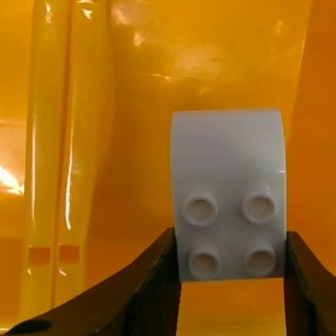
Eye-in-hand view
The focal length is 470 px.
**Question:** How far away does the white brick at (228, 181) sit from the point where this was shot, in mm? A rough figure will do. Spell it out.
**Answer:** one hundred twenty-eight millimetres

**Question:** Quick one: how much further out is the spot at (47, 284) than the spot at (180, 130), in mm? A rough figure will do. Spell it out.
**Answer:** forty-one millimetres

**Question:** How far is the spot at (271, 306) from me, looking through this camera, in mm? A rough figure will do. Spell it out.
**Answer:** one hundred eighty-eight millimetres

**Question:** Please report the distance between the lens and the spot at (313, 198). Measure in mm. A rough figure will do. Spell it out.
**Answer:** two hundred ten millimetres

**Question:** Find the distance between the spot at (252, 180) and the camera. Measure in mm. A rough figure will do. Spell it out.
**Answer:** one hundred twenty-seven millimetres

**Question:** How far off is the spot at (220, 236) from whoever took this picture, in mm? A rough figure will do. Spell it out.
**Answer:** one hundred thirty-one millimetres

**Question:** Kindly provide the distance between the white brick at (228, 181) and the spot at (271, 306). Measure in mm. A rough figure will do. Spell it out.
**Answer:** eighty-five millimetres

